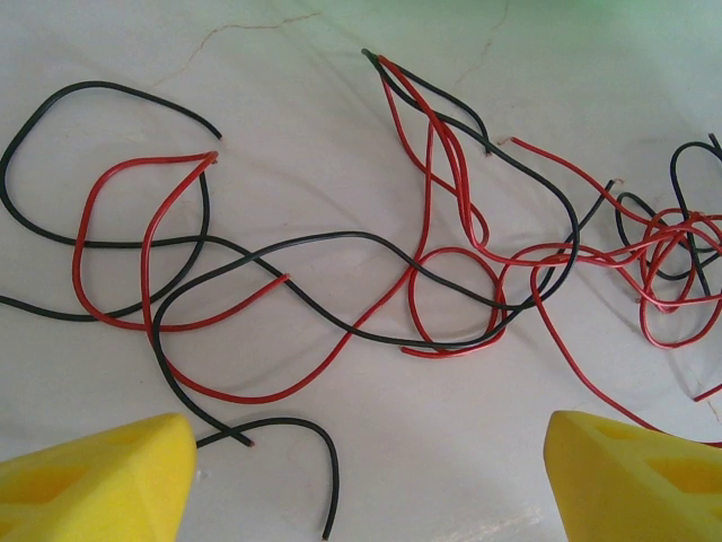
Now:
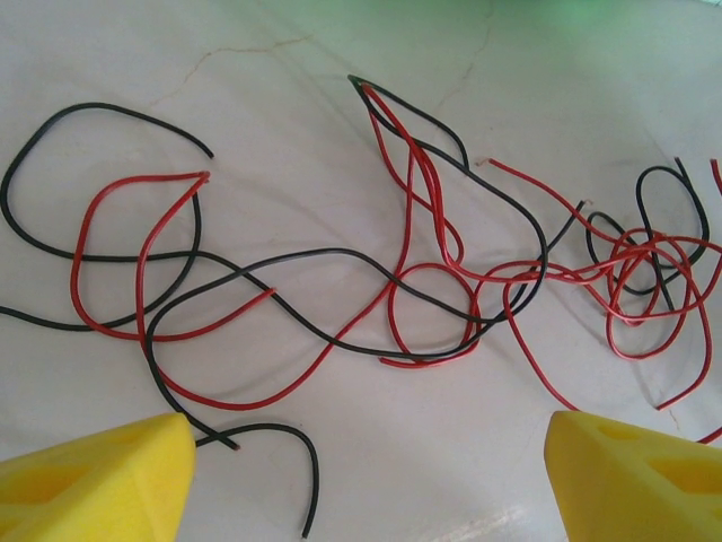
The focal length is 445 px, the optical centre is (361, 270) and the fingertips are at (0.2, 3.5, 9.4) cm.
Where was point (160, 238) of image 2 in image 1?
[166, 223]
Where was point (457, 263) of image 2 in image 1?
[482, 245]
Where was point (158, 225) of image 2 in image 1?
[162, 208]
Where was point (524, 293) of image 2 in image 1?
[551, 277]
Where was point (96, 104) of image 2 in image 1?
[97, 83]
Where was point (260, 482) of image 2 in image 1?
[276, 481]
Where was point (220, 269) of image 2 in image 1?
[230, 254]
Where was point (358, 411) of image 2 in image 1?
[379, 404]
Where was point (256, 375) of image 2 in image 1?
[270, 366]
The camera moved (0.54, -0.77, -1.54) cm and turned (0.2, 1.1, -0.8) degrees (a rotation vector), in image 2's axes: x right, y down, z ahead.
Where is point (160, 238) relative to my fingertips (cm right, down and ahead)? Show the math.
Match in image 1: (166, 223)
Lens distortion: small
With the camera's turn undone = (166, 223) rotated by (-0.2, -1.1, 0.8) degrees = (156, 221)
Disparity in y = 221 − 238 = -17 px
Pixels from centre = 221 − 270 = -49 px
Depth = (focal length × move down − pixels from centre × move ahead) ÷ disparity = (445 × (-0.77) − (-49) × (-1.54)) ÷ (-17) = (-342.65 − 75.46) ÷ (-17) = -418.11 ÷ (-17) = 24.6 cm
Right of the camera = (x − centre x) × depth ÷ focal length = (160 − 361) × 24.6 ÷ 445 = -11.1 cm
Down from the camera = (y − centre y) × depth ÷ focal length = (238 − 270) × 24.6 ÷ 445 = -1.8 cm
From the fingertips = (right, down, depth) − fingertips = (-11.1, -1.8, 24.6) − (0.2, 3.5, 9.4) = (-11.3, -5.3, 15.2) cm
Would the fingertips close on that exact spot? no
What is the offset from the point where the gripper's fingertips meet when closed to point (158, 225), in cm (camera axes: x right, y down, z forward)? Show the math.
Match in image 1: (162, 208)
Lens distortion: small
With the camera's turn undone = (162, 208) rotated by (-0.2, -1.1, 0.8) degrees = (153, 206)
Disparity in y = 206 − 225 = -19 px
Pixels from centre = 206 − 270 = -64 px
Depth = (focal length × move down − pixels from centre × move ahead) ÷ disparity = (445 × (-0.77) − (-64) × (-1.54)) ÷ (-19) = (-342.65 − 98.56) ÷ (-19) = -441.21 ÷ (-19) = 23.2 cm
Right of the camera = (x − centre x) × depth ÷ focal length = (158 − 361) × 23.2 ÷ 445 = -10.6 cm
Down from the camera = (y − centre y) × depth ÷ focal length = (225 − 270) × 23.2 ÷ 445 = -2.3 cm
From the fingertips = (right, down, depth) − fingertips = (-10.6, -2.3, 23.2) − (0.2, 3.5, 9.4) = (-10.8, -5.8, 13.8) cm
Would the fingertips close on that exact spot? no
